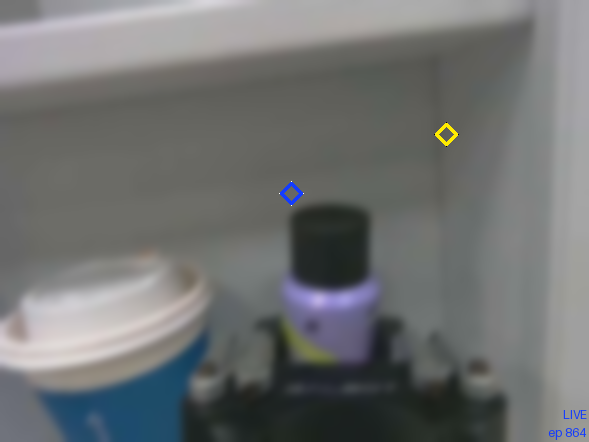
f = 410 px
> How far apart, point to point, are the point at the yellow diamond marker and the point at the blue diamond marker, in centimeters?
about 9.2 centimeters
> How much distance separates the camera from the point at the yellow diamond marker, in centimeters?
about 22.0 centimeters
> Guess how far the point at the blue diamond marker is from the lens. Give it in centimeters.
about 23.4 centimeters
